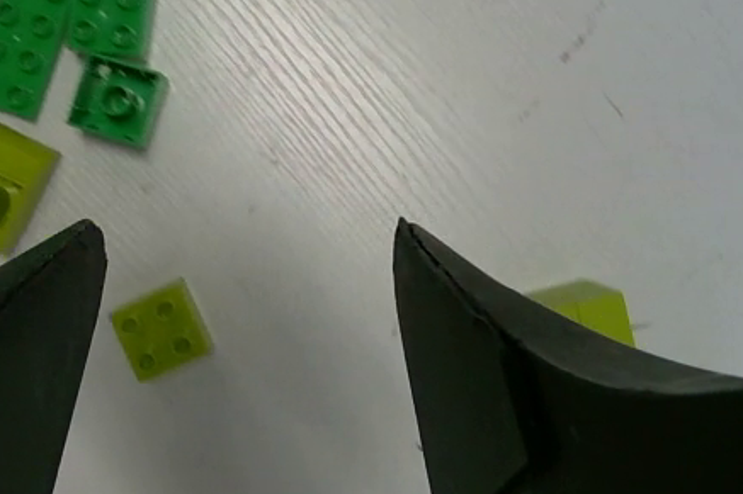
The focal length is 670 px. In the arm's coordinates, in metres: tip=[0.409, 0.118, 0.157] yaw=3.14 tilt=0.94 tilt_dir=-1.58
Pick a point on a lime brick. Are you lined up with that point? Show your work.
Lime brick: at (160, 330)
Where the gripper would land if lowered straight down: (255, 218)
Offset right in the image ≈ -0.038 m
Offset up in the image ≈ -0.046 m
Image right, in the arm's axes = (cos(yaw), sin(yaw)) = (cos(3.14), sin(3.14)) = (-1.000, 0.002)
Image up, in the arm's axes = (-sin(yaw), cos(yaw)) = (-0.002, -1.000)
Move = offset right × image right + offset up × image up = -0.038 × (-1.000, 0.002) + (-0.046) × (-0.002, -1.000) = (0.038, 0.046) m
Goal = tip + move = (0.409, 0.118) + (0.038, 0.046) = (0.447, 0.164) m
Length of the move = √(0.038² + 0.046²) = 0.060 m
Lined up (within 0.02 m)? 0.060 ≥ 0.02, so no
